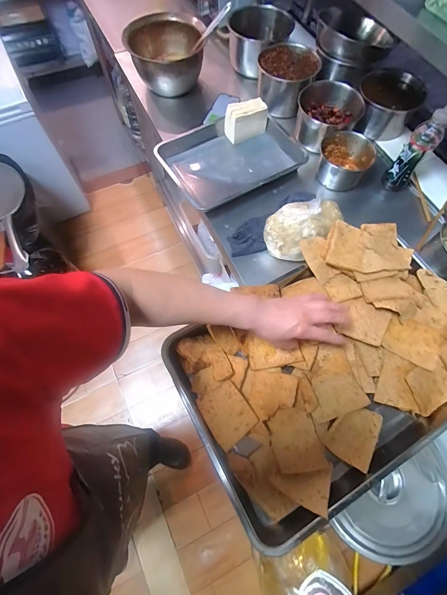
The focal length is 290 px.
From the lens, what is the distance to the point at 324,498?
473 mm

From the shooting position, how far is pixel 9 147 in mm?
1268

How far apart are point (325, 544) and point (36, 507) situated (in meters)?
1.230

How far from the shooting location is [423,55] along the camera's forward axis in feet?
2.737

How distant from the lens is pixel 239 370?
552mm

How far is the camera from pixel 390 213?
0.933 meters

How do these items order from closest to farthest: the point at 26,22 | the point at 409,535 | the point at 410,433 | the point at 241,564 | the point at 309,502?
the point at 309,502 < the point at 410,433 < the point at 409,535 < the point at 241,564 < the point at 26,22

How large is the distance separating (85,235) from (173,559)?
67.45 inches

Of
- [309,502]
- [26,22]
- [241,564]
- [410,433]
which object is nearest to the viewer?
[309,502]

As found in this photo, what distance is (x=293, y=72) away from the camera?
36.46 inches

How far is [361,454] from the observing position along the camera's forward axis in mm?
504

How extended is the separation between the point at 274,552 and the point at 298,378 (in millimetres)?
267

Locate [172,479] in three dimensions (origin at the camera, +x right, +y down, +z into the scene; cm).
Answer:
(-22.9, 81.3, 128.5)

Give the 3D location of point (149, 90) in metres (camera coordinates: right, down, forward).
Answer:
(-0.259, -0.724, 1.007)

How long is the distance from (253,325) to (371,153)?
28.23 inches

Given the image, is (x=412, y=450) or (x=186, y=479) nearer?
(x=412, y=450)

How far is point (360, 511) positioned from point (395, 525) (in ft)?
0.308

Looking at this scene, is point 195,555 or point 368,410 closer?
point 368,410

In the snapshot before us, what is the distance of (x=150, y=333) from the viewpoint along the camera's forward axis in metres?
1.572

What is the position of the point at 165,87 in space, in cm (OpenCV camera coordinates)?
(-19.6, -70.8, 97.2)

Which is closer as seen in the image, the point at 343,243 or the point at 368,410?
the point at 368,410

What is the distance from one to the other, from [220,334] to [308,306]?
18.5cm

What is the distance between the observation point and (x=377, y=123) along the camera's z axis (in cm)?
90.3
